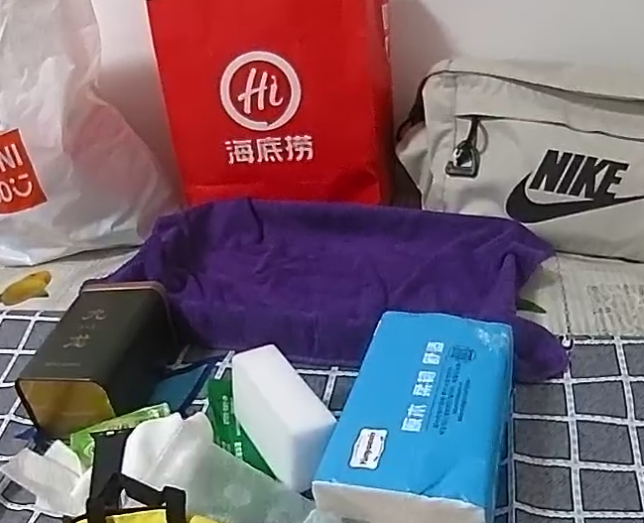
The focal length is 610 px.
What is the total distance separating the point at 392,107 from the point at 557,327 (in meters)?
0.324

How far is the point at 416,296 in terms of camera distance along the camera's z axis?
513mm

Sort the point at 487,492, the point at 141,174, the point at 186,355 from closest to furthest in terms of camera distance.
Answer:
the point at 487,492 → the point at 186,355 → the point at 141,174

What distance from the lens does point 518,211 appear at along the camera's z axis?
1.862 ft

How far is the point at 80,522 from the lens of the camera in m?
0.284

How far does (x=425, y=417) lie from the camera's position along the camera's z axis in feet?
1.019

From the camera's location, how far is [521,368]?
41.0 centimetres

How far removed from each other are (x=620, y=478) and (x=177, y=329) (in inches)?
13.75

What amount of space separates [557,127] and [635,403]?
292 millimetres

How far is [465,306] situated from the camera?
0.496 meters

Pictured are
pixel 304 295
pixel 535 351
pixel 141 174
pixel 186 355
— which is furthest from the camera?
pixel 141 174

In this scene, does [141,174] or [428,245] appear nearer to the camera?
[428,245]

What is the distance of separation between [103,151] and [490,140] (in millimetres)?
398

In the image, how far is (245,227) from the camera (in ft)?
2.129

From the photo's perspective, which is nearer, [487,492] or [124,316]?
[487,492]

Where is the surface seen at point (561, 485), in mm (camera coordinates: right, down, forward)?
(142, 131, 325)

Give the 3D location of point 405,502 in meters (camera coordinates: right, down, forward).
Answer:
(0.039, 0.115, 0.275)

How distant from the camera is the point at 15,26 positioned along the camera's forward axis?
1.739 ft

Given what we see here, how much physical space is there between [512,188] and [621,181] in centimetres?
10.7

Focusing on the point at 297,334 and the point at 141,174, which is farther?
the point at 141,174

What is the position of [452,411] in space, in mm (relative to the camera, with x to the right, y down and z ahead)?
(70, 79, 312)

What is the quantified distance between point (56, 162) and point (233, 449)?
0.388 m

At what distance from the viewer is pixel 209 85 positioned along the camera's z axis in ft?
2.035
